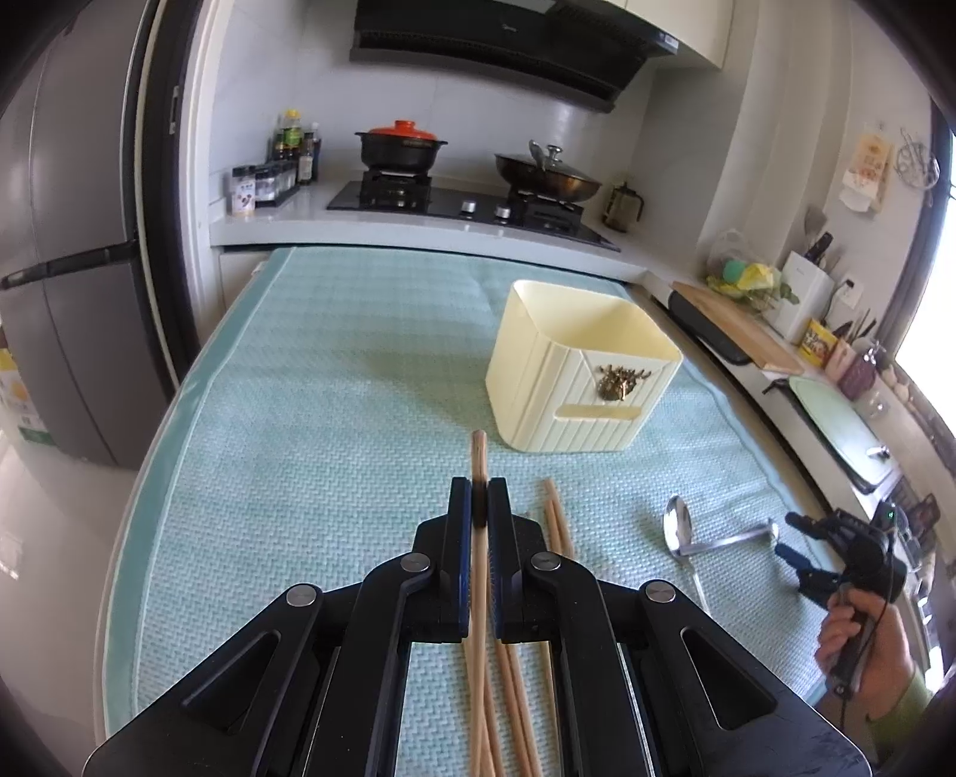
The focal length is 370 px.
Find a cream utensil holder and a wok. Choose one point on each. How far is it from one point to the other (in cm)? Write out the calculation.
Cream utensil holder: pixel (583, 365), depth ≈ 28.9 cm
Wok: pixel (547, 177), depth ≈ 81.4 cm
Offset in the image plane ≈ 54.2 cm
Depth offset = 81.4 - 28.9 = 52.5 cm
Straight-line distance = √(offset in the image plane² + depth offset²) = √(54.2² + 52.5²) = 75.5 cm
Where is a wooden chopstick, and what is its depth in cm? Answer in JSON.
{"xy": [478, 455], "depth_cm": 14.5}
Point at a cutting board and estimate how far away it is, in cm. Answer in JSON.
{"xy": [735, 326], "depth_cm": 61.3}
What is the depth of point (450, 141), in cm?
102.3
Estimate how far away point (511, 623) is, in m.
0.063
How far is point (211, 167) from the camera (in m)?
0.492
